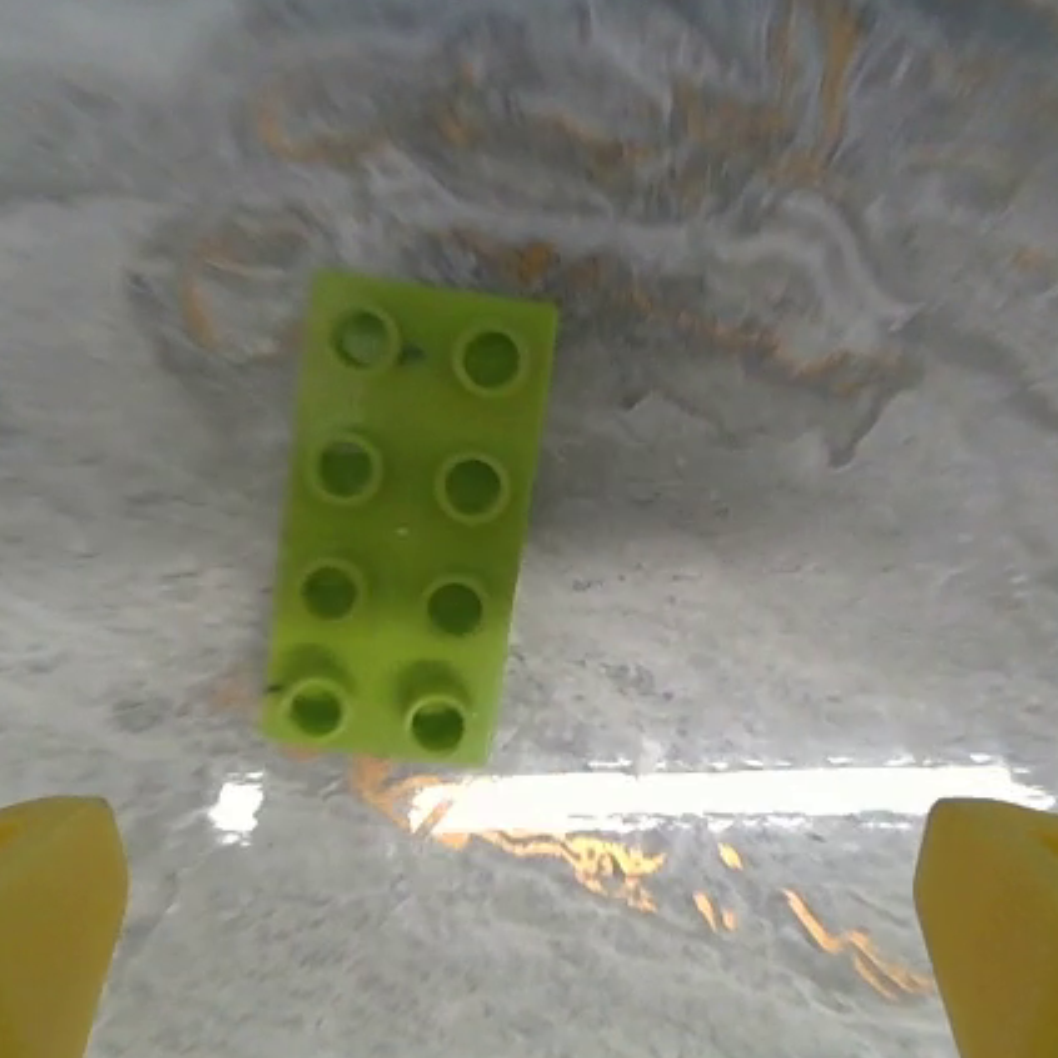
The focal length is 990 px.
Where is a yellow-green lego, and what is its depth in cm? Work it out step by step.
Location: (406, 513)
Edge pixels: (369, 753), (437, 288)
Size in pixels = sqrt((437 - 369)^2 + (753 - 288)^2) = 470 px
Actual size ≈ 6.1 cm
Depth = focal length * actual size / size in pixels = 990 * 6.1 / 470 = 12.8 cm
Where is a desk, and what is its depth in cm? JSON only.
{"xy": [994, 609], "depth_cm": 14.3}
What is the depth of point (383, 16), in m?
0.125
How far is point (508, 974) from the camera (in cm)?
15.1
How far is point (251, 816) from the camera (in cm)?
14.5
